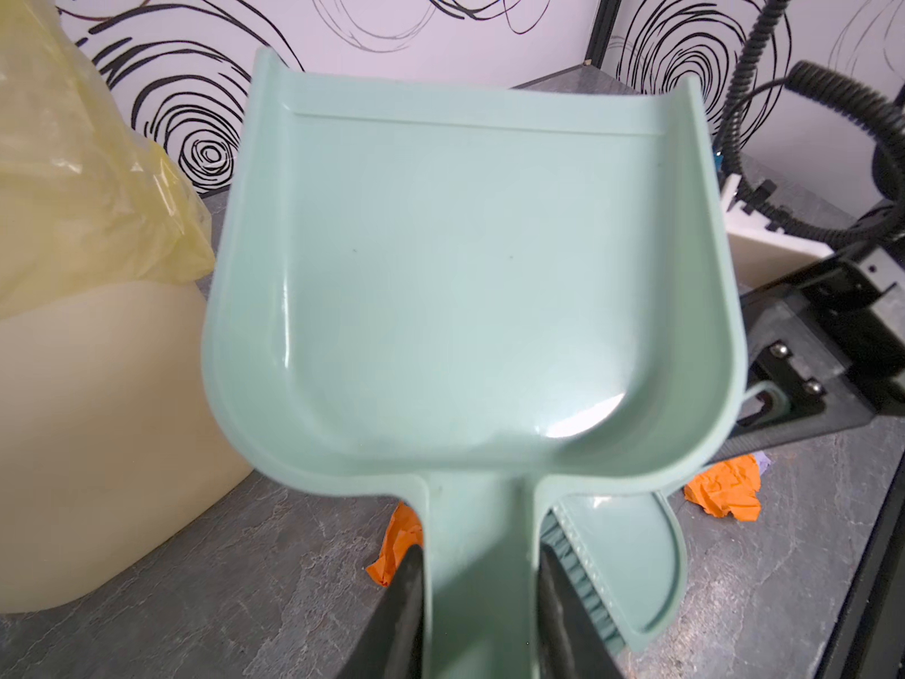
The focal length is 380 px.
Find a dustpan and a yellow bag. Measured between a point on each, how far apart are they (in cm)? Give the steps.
Dustpan: pixel (475, 343), depth ≈ 12.4 cm
Yellow bag: pixel (72, 208), depth ≈ 12.3 cm
Difference across the image ≈ 13.8 cm
Depth difference = 12.4 - 12.3 = 0.1 cm
Distance = sqrt(difference across the image^2 + depth difference^2) = sqrt(13.8^2 + 0.1^2) = 13.8 cm
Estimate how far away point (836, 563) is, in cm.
31.5
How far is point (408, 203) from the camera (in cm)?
12.8
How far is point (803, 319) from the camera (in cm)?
17.6
